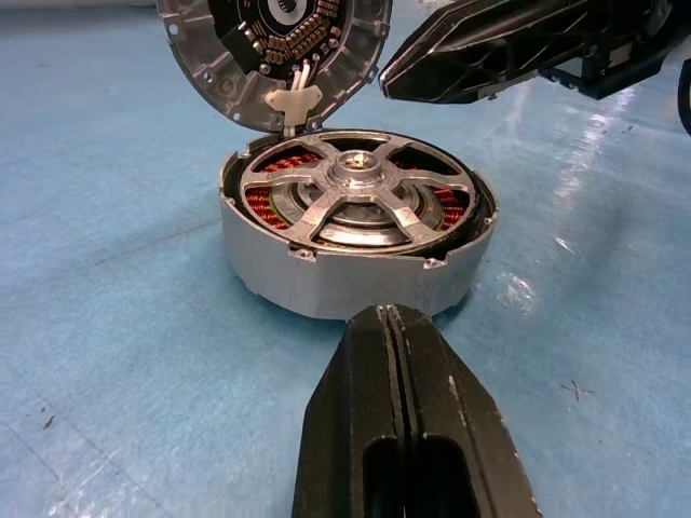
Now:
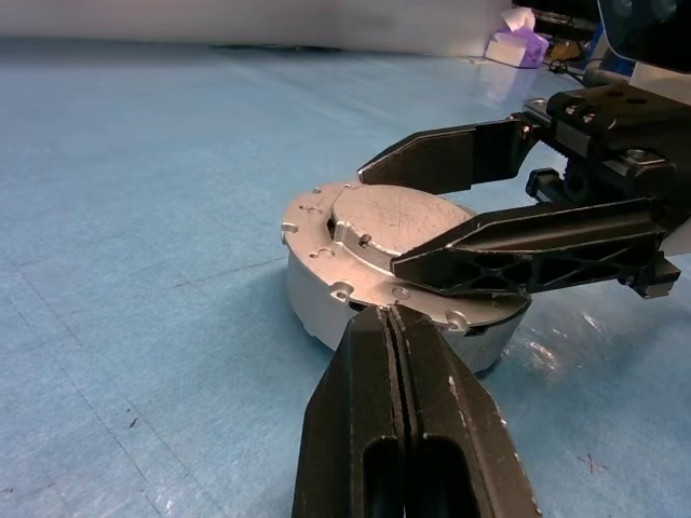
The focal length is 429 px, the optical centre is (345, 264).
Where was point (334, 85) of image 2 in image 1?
hidden
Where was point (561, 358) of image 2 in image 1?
[536, 286]
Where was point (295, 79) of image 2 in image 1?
hidden
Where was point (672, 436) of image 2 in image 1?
[656, 349]
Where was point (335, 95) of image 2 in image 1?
hidden
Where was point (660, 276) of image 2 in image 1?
moved
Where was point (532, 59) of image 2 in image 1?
out of view
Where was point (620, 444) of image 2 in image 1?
[605, 365]
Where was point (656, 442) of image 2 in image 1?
[642, 358]
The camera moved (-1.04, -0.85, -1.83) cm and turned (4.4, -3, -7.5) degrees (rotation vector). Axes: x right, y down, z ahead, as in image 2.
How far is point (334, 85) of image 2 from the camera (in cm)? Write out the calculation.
Same point in image 1: hidden, so can't triangulate
Depth by eye ~ 49.2 cm
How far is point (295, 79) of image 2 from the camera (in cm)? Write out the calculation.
Same point in image 1: hidden, so can't triangulate
Depth by eye ~ 48.3 cm
